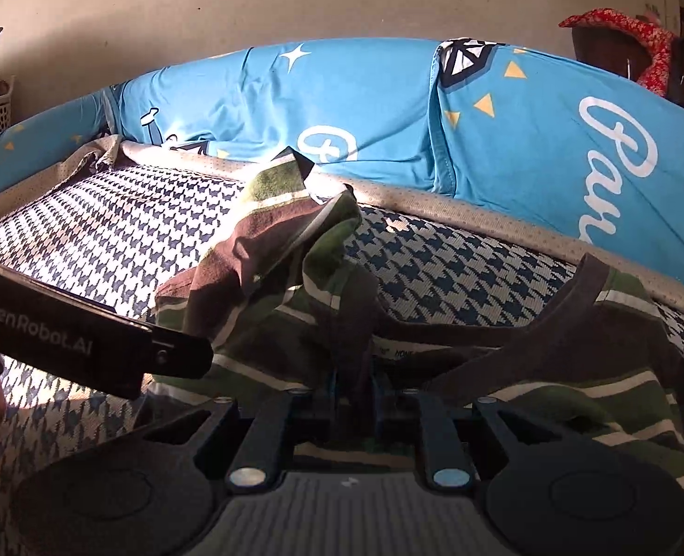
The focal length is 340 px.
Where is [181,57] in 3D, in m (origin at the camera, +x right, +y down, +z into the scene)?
(-0.416, -0.576, 0.693)

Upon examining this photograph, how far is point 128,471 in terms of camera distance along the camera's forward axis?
0.162ft

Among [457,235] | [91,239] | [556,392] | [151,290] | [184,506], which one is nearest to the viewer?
[184,506]

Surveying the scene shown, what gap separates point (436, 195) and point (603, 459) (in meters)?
0.276

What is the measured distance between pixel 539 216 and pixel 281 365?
0.815 ft

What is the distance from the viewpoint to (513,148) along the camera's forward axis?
0.864 feet

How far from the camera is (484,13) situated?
0.824 metres

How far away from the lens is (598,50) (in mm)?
741

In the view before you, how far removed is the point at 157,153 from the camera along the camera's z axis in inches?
18.89

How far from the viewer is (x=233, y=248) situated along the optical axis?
205 millimetres

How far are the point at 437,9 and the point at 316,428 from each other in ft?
3.808

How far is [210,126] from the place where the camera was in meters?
0.440

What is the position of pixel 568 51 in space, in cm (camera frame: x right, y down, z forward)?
(88.4, -90.7, 92.6)

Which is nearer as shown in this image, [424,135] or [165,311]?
[165,311]

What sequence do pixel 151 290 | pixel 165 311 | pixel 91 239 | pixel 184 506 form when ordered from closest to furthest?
pixel 184 506 < pixel 165 311 < pixel 151 290 < pixel 91 239

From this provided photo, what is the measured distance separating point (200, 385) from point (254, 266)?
79 mm

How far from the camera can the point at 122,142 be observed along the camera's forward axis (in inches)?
21.16

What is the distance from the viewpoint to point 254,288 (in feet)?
0.669

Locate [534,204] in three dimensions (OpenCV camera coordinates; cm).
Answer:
(16.9, -6.6, 26.7)

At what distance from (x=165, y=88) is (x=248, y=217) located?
47.7 cm

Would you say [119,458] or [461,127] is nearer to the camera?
[119,458]

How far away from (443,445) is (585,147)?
29.0cm

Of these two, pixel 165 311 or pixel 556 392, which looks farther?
pixel 165 311
